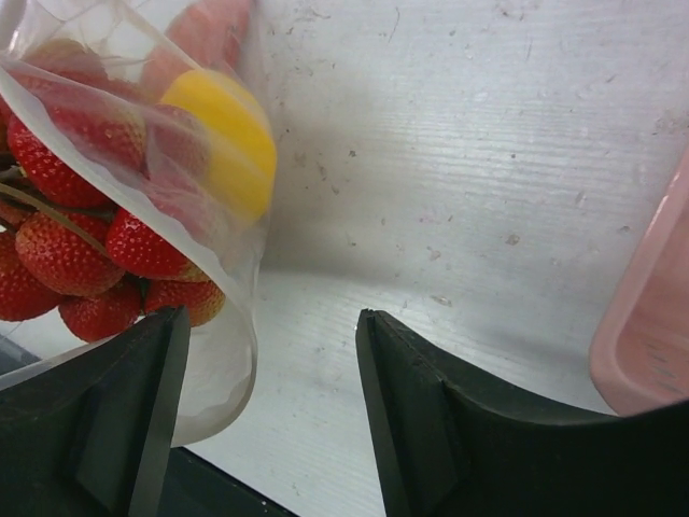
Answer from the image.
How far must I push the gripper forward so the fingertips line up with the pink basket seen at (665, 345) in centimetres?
1.2 centimeters
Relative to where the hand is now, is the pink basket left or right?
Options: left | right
right
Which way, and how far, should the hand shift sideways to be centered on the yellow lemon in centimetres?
left 1.1 centimeters
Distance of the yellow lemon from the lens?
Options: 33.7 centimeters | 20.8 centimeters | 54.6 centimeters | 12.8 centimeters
20.8 centimeters
